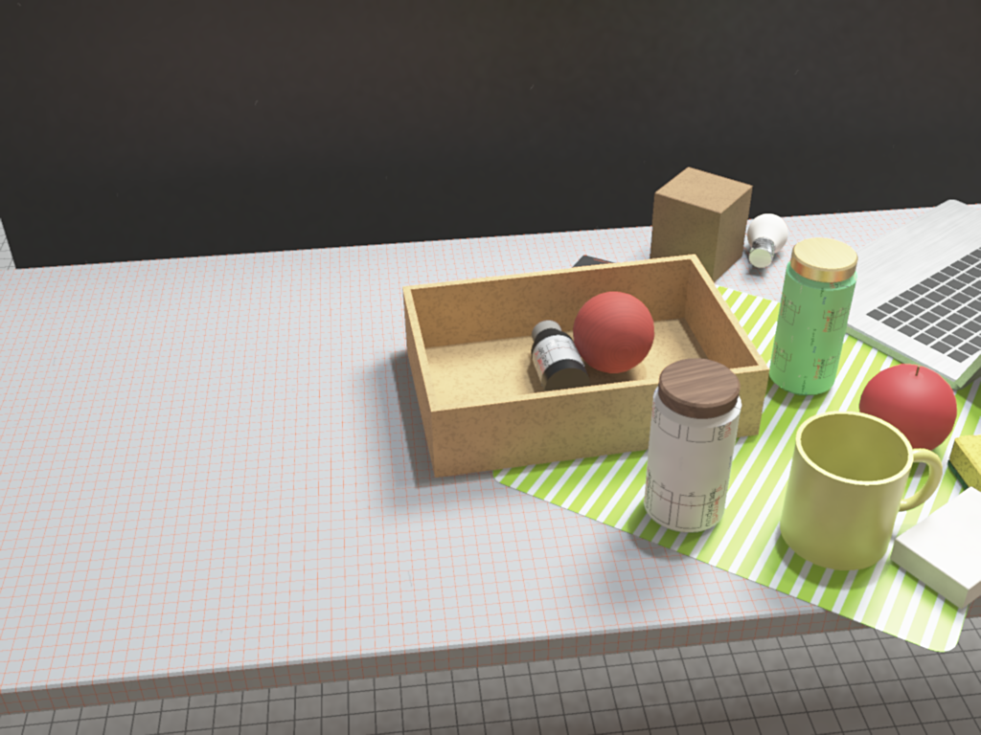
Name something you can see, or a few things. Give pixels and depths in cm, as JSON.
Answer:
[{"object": "bottle", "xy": [557, 359], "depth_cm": 105.8}, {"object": "box", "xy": [946, 549], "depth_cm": 88.6}]

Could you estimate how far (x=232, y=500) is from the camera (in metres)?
0.977

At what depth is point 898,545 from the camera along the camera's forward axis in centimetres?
89.7

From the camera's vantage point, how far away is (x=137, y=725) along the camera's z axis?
1595mm

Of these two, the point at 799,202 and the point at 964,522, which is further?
the point at 799,202

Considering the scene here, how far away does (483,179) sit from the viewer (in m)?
1.496

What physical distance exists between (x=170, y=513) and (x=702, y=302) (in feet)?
1.786

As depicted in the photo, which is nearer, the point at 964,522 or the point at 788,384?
the point at 964,522

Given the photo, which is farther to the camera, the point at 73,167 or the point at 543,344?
the point at 73,167

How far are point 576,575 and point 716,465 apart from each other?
141 millimetres

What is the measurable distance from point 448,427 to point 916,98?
2.957ft

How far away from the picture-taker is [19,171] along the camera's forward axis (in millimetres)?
1416

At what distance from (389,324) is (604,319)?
25.1 cm

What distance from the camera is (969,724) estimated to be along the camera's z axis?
1.580 m

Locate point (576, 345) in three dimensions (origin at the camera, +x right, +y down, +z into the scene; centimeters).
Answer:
(8.2, -2.2, 108.4)

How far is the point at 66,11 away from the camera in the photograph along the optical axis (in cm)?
130.7

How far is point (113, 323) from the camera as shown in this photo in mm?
1197

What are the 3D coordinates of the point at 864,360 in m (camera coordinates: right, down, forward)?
(0.373, -0.007, 1.128)
